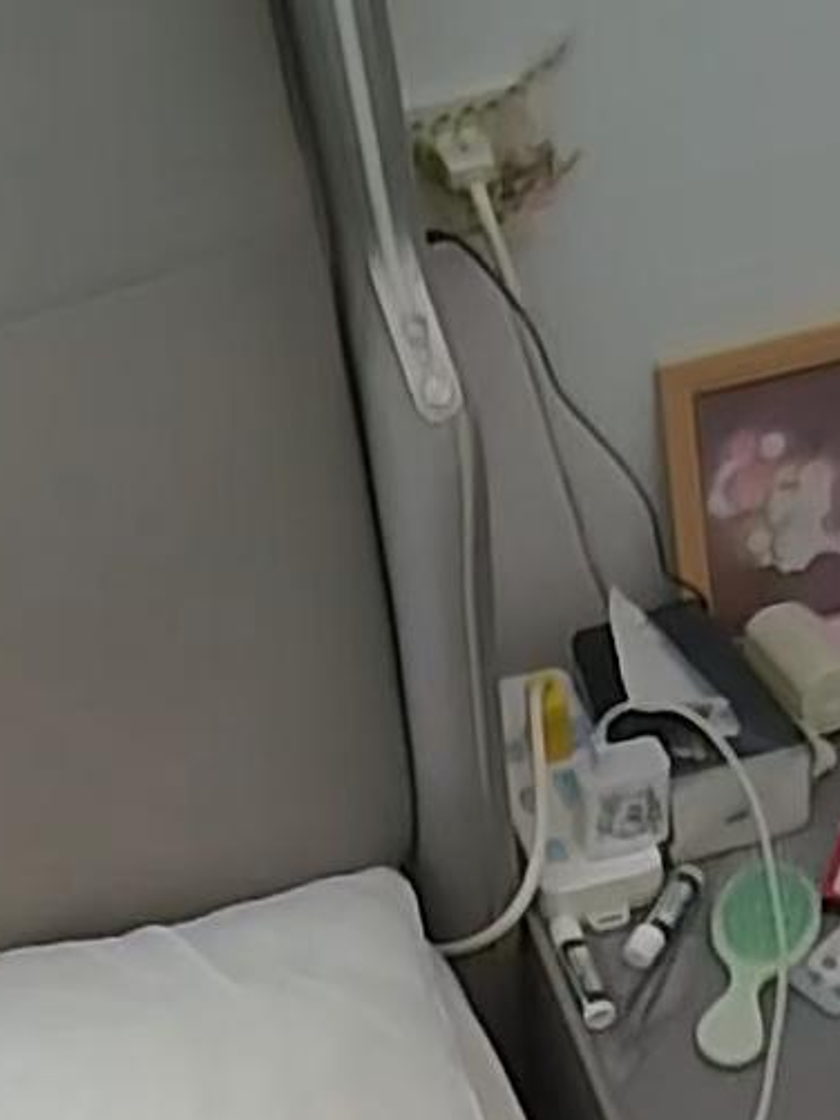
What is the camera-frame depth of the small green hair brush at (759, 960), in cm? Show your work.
Edges: (792, 863), (703, 1059)
Real size parallel to the image plane: about 11.2 cm
Apparent size = sqrt((792 - 703)^2 + (1059 - 863)^2) = 215 px
Focal length: about 1560 px
Distance = focal length * real size / apparent size = 1560 * 11.2 / 215 = 81.3 cm
